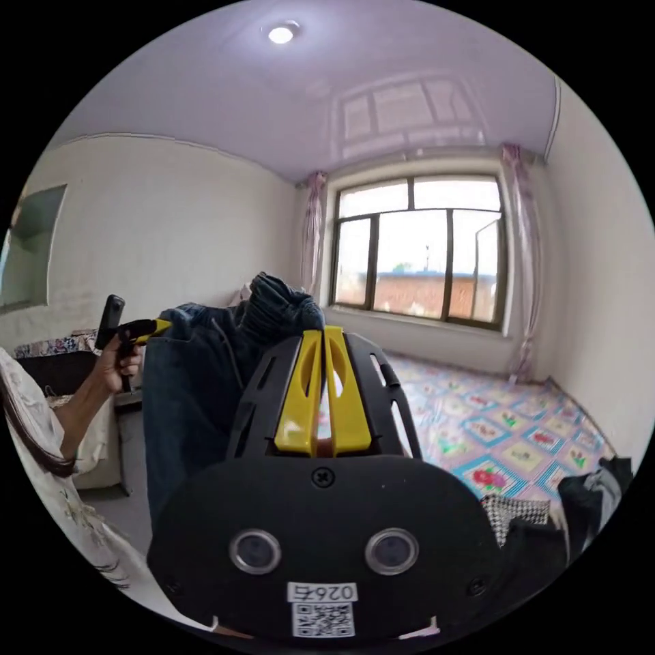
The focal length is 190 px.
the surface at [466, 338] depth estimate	1.60 metres
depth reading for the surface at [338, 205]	2.60 metres
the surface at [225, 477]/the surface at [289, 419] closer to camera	The surface at [225, 477]
